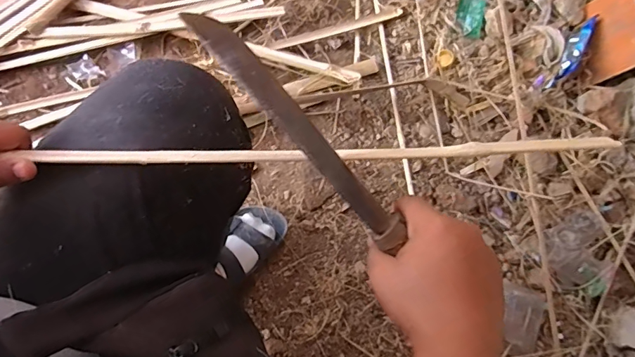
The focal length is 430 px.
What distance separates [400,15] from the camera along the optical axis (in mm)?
977

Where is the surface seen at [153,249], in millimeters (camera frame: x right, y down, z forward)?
(-150, 65, 390)

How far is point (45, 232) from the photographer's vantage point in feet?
1.177

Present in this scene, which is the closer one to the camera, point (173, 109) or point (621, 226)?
point (173, 109)

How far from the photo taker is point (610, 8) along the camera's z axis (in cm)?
91.9

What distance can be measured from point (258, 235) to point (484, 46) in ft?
2.078

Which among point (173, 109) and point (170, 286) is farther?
point (173, 109)

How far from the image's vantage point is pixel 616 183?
0.853 metres

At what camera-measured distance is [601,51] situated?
0.900 m

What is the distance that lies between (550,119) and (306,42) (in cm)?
53.0

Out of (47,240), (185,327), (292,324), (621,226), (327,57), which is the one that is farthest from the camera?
(327,57)

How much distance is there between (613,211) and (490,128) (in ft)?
0.895

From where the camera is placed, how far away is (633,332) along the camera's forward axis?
0.776 m

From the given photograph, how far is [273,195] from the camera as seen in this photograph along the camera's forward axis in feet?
2.708

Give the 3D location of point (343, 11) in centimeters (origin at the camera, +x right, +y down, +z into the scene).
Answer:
(6.0, -38.8, 101.1)

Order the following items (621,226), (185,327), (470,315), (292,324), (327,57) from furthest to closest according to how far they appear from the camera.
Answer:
(327,57), (621,226), (292,324), (185,327), (470,315)

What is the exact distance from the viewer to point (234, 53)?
0.316 meters

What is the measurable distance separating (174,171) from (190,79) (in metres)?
0.089

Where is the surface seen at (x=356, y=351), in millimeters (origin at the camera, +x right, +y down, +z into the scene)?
(67, 299, 748)

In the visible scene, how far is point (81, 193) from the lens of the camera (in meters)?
0.360

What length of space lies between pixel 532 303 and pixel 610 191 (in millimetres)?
289

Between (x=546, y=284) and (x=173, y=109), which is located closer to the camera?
(x=173, y=109)

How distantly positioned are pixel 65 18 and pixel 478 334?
1.022 meters
